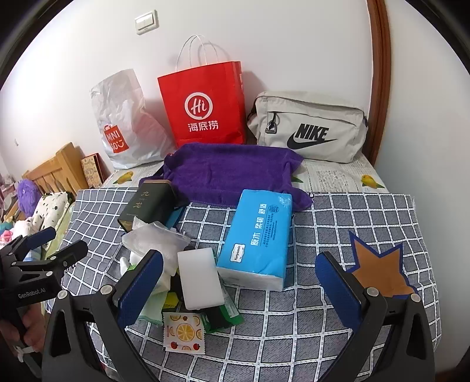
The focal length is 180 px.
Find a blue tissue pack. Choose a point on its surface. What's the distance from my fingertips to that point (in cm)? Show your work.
Where the fingertips would meet: pixel (240, 249), depth ≈ 12.9 cm
Blue tissue pack: pixel (252, 260), depth ≈ 21.8 cm
Forward = object depth - fingertip depth = 21.8 - 12.9 = 8.9 cm
Right of the fingertips ≈ 1.6 cm
Down from the fingertips ≈ 3.9 cm
Total distance = √(forward² + right² + down²) = √(8.9² + 1.6² + 3.9²) = 9.8 cm
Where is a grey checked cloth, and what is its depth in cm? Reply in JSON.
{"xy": [291, 336], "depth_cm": 17.7}
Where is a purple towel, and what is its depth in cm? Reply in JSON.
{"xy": [206, 173], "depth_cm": 46.3}
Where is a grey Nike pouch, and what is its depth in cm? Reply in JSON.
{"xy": [322, 127], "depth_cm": 42.3}
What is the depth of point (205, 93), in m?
0.43
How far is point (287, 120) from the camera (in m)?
0.44
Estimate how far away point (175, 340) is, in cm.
18.6
